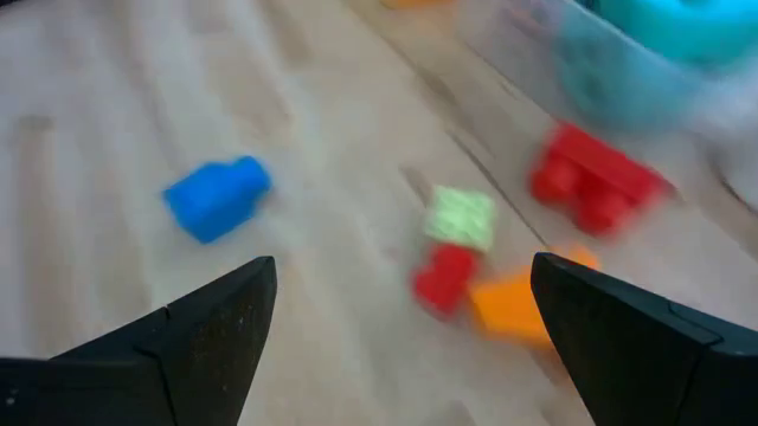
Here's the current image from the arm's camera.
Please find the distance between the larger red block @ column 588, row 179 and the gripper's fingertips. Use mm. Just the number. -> 151
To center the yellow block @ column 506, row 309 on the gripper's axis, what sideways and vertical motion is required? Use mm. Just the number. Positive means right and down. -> [49, 51]
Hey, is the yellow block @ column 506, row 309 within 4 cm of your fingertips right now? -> no
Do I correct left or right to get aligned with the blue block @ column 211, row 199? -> left
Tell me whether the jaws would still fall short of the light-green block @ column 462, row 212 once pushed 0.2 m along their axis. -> no
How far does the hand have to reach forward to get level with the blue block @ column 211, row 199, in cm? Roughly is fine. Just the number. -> 12
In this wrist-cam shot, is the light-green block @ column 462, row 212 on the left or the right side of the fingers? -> right
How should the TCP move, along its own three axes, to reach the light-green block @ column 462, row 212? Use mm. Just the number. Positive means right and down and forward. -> [36, 21, 106]
